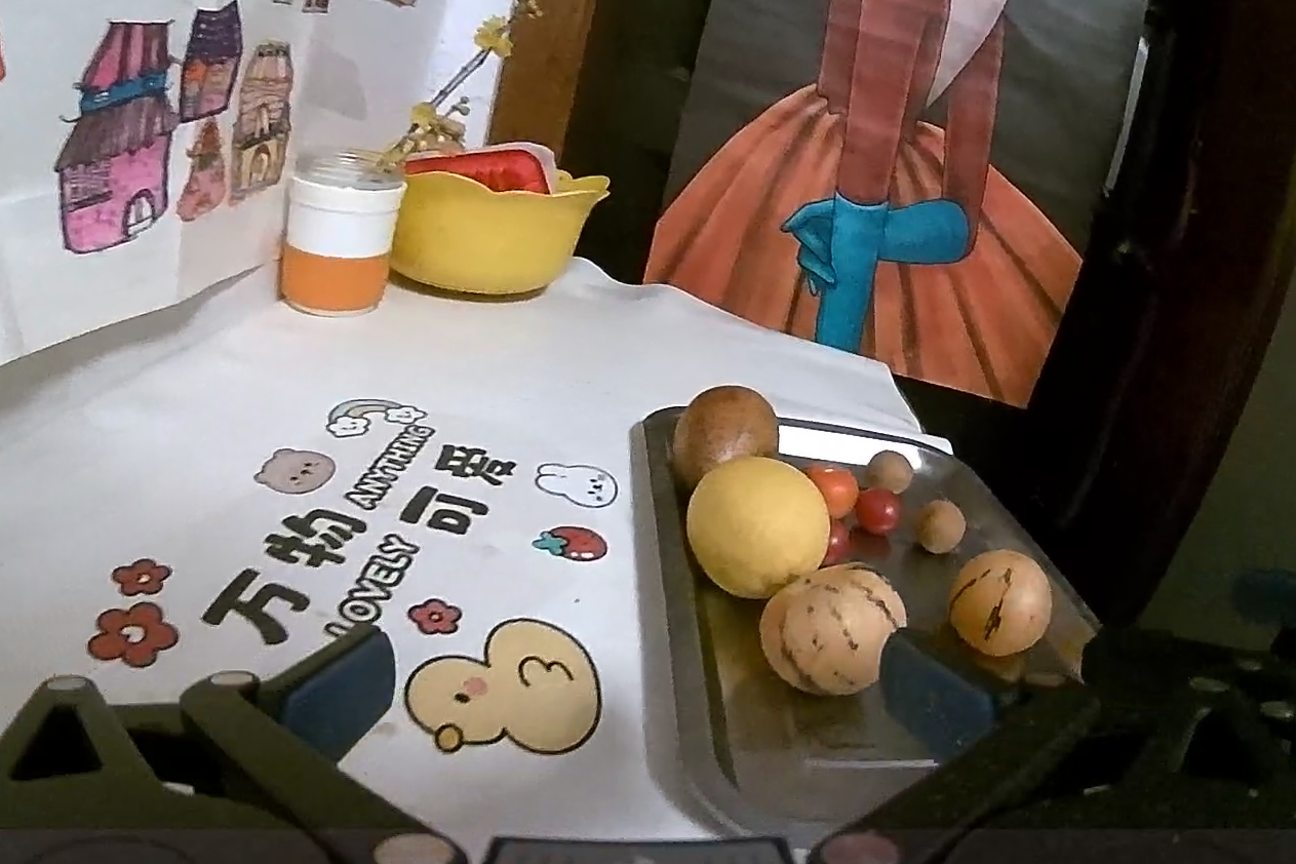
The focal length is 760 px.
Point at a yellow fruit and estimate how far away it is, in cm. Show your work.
Position in the image: (758, 522)
Endpoints: (697, 559), (817, 487)
Size in pixels = sqrt((817 - 697)^2 + (559 - 487)^2) = 140 px
Physical size ≈ 5.5 cm
Distance from the camera = focal length * physical size / size in pixels = 760 * 5.5 / 140 = 29.9 cm
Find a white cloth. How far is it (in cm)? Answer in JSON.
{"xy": [23, 563], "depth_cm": 20.5}
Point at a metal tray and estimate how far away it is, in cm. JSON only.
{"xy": [786, 762], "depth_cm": 22.4}
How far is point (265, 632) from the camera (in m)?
0.222
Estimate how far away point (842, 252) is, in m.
0.950
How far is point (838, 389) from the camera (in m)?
0.603
